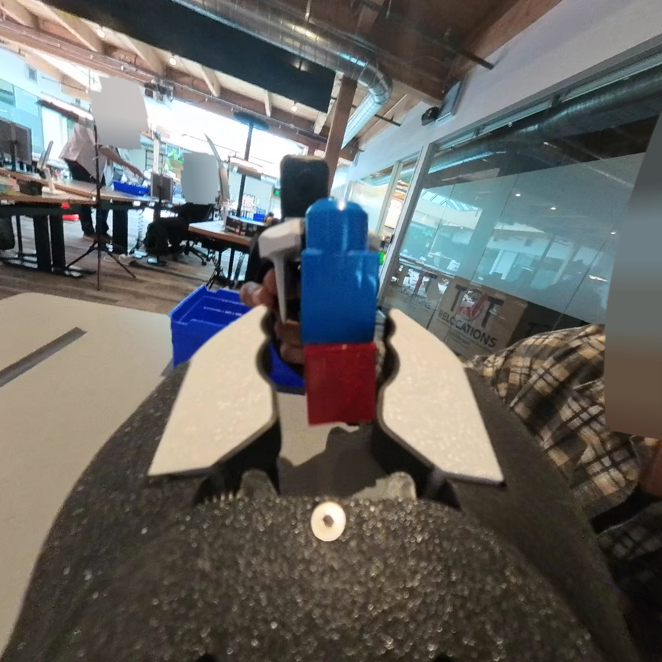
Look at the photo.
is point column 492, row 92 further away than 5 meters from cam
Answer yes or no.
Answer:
No
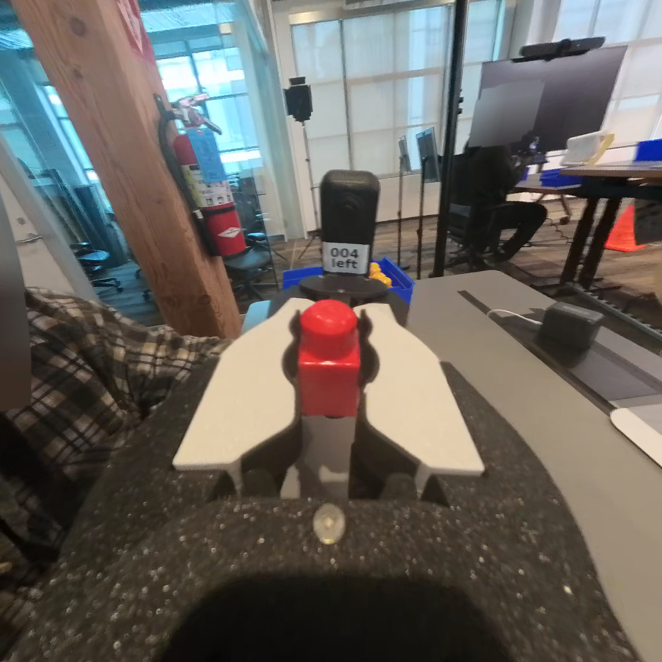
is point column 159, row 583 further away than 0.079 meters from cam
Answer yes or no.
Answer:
No
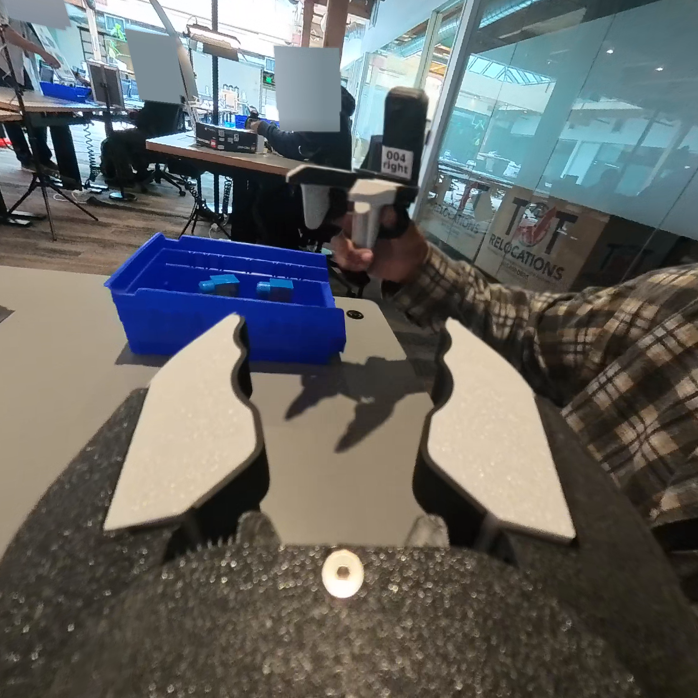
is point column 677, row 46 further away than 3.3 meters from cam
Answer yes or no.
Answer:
No
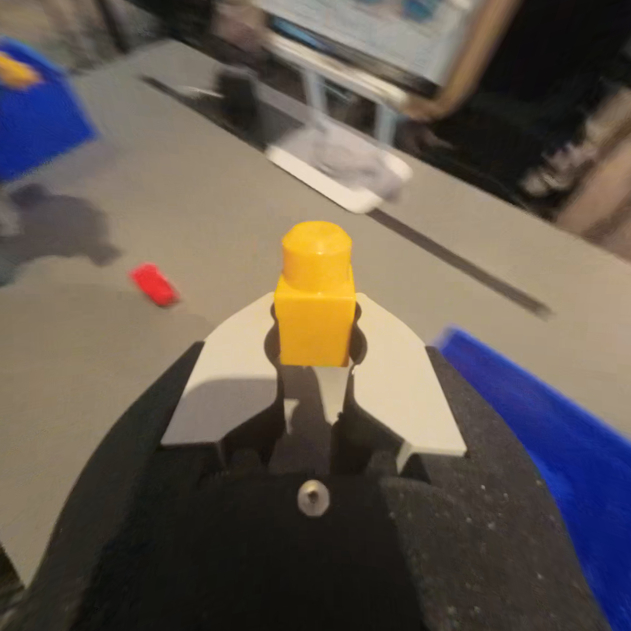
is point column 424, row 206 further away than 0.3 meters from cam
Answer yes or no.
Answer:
Yes
